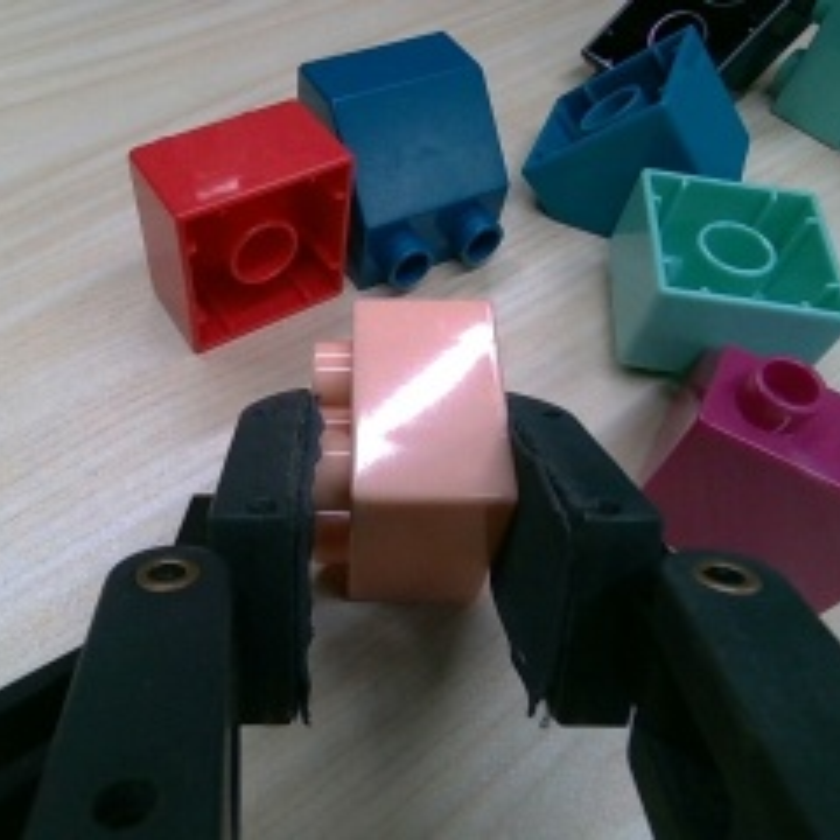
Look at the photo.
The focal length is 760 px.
Swinging the camera left or right would put the magenta brick located at (824, 474) farther from the centre of view. Which is it?

left

If the peach brick located at (425, 460) is towed to the left on screen, is it being pulled toward the magenta brick located at (824, 474)?

no

